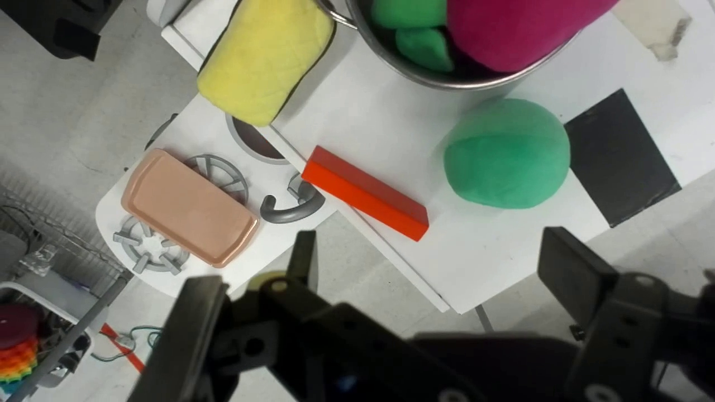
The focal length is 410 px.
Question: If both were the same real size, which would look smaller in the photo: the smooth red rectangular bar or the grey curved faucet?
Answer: the grey curved faucet

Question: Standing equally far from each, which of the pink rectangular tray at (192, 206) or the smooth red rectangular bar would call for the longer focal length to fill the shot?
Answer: the smooth red rectangular bar

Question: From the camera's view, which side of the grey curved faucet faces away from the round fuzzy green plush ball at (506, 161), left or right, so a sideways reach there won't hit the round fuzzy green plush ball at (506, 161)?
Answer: left

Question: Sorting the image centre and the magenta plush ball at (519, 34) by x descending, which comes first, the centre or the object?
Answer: the object

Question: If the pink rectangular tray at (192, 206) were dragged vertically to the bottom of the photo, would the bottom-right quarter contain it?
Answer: no

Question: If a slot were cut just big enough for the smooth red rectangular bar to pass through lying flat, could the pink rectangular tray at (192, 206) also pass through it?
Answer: no

